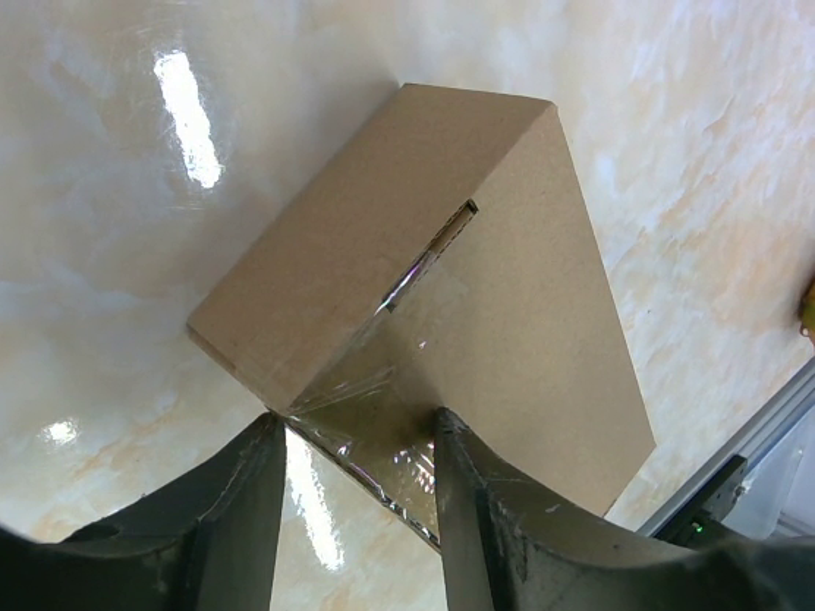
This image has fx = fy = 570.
* **width across the box:** 89 mm
